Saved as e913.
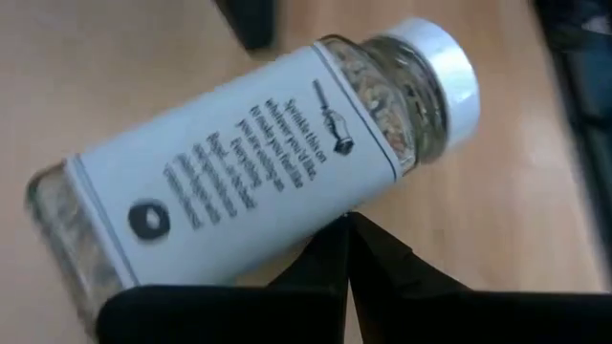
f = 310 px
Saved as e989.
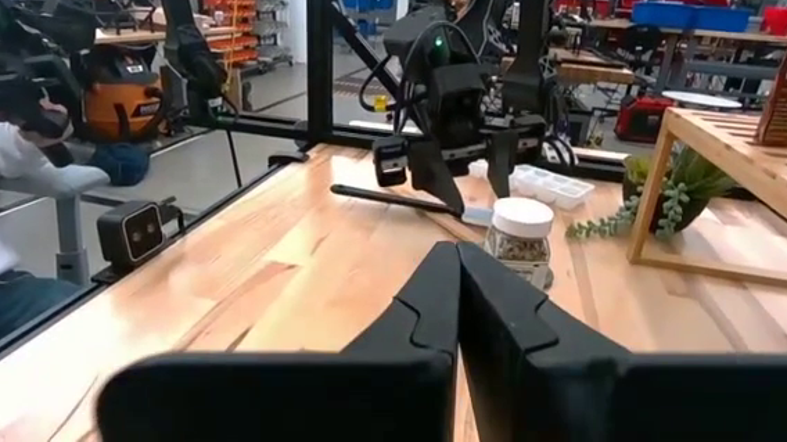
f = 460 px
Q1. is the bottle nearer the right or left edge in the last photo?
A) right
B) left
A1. A)

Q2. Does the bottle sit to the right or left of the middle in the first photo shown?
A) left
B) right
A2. A)

